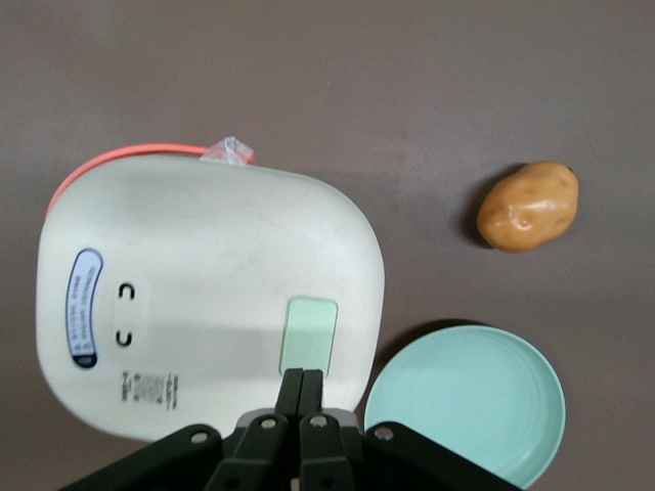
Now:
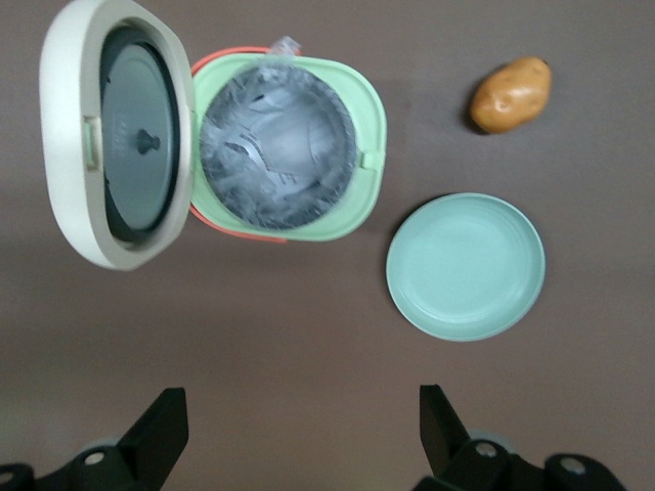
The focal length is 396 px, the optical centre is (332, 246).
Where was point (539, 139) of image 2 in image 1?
[557, 255]
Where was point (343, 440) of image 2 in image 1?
out of view
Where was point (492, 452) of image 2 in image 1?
on the gripper
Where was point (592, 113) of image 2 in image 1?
[618, 226]
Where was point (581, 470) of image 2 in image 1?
on the gripper
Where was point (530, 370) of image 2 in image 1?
out of view
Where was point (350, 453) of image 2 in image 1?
out of view
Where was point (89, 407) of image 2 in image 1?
out of view
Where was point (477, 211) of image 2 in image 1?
[482, 344]
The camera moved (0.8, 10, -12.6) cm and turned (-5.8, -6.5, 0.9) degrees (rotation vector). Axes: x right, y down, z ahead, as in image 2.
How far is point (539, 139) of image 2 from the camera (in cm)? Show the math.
Same point in image 1: (557, 255)
Lens distortion: small
Corrected for the turn = (557, 255) rotated by (5.8, 6.5, -0.9) degrees = (622, 210)
Disparity in x = 622 - 539 = 83 px
Pixels from centre = 622 - 332 = 290 px
Depth = (focal length * move right - pixels from centre * move ahead) / disparity = (396 * 0.8 - 290 * (-12.6)) / 83 = (316.8 - (-3654)) / 83 = 3970.8 / 83 = 47.8 cm
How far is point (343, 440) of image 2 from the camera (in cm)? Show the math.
Same point in image 1: out of view, so can't triangulate
Depth ~ 60.9 cm
